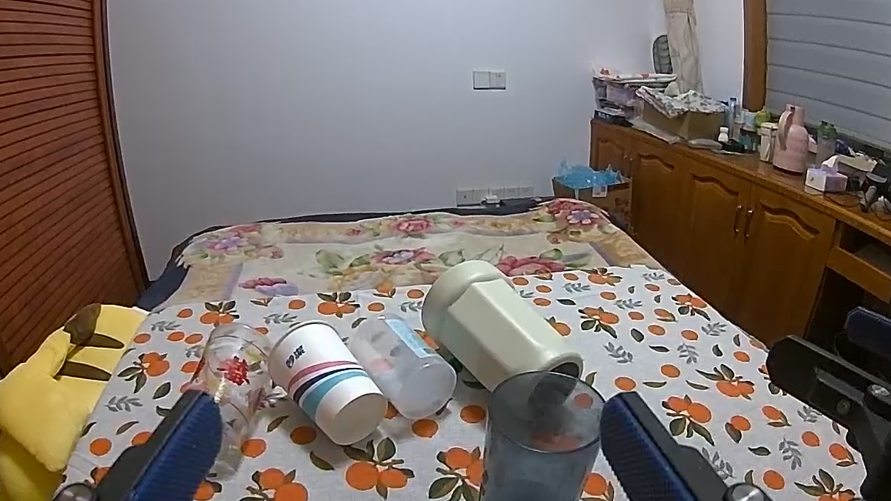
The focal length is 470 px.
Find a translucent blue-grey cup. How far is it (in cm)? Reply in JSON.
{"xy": [538, 459], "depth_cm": 21.4}
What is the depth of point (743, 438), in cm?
31.1
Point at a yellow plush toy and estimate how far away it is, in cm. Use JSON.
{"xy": [48, 405], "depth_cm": 44.1}
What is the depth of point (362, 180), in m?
2.345
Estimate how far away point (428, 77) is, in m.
2.193
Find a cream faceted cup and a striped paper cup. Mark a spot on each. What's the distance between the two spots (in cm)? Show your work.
Cream faceted cup: at (499, 330), depth ≈ 36.3 cm
Striped paper cup: at (328, 380), depth ≈ 33.2 cm
Difference across the image ≈ 13.3 cm
Depth difference = 36.3 - 33.2 = 3.1 cm
Distance = √(difference across the image² + depth difference²) = √(13.3² + 3.1²) = 13.7 cm
